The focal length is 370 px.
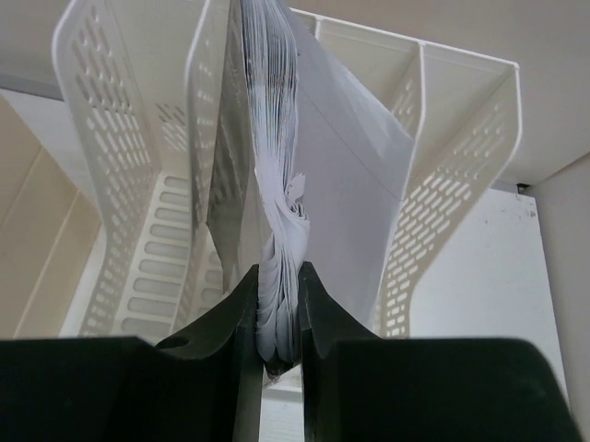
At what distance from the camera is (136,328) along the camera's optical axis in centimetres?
41.1

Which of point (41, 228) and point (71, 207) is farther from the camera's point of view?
point (71, 207)

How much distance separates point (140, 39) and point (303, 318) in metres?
0.290

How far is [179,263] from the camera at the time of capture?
1.468 feet

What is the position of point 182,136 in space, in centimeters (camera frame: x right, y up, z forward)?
(-13.0, 10.0, 41.7)

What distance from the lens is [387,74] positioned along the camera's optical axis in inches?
11.40

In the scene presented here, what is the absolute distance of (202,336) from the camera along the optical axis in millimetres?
77

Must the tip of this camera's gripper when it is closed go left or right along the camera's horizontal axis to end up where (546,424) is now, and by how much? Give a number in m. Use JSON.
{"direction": "right", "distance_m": 0.025}

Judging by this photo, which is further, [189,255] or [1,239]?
[189,255]

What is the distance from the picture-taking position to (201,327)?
83 mm

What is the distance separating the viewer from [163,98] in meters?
0.351

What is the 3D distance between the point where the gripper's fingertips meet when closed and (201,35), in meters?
0.188

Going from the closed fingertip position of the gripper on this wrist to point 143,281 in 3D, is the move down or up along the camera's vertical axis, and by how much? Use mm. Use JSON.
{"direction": "down", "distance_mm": 49}

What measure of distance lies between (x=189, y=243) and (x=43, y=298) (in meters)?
0.161

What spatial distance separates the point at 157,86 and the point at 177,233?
189 mm

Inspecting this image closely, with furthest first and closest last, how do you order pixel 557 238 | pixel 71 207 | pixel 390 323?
pixel 557 238
pixel 390 323
pixel 71 207

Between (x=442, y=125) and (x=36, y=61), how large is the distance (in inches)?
20.59

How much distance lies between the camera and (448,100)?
0.984ft

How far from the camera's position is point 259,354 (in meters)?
0.107

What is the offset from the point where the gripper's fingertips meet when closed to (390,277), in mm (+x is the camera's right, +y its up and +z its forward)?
(118, -46, 291)

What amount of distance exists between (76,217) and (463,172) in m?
0.388

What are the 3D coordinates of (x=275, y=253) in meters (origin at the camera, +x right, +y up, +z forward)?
(-0.007, -0.010, 0.118)

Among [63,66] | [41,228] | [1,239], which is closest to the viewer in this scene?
[63,66]

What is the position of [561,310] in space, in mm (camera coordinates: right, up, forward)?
(373, -123, 508)

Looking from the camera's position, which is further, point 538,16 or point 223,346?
point 538,16

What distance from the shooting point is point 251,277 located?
0.123 m

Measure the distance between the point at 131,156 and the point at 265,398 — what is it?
0.986ft
